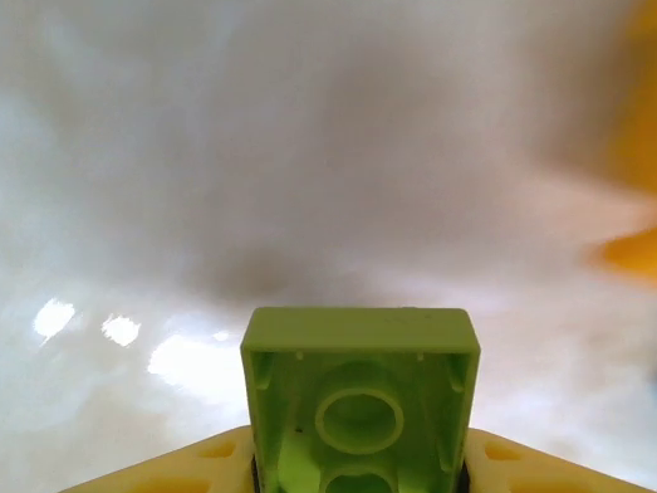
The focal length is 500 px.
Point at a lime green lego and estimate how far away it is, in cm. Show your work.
Position in the image: (359, 394)
Edge pixels: (255, 438), (464, 438)
Apparent size = 464 - 255 = 209 px
True size ~ 3.2 cm
Distance from the camera = focal length * true size / apparent size = 500 * 3.2 / 209 = 7.7 cm
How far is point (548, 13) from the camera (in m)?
0.11
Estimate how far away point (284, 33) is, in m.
0.10
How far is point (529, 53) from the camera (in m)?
0.11
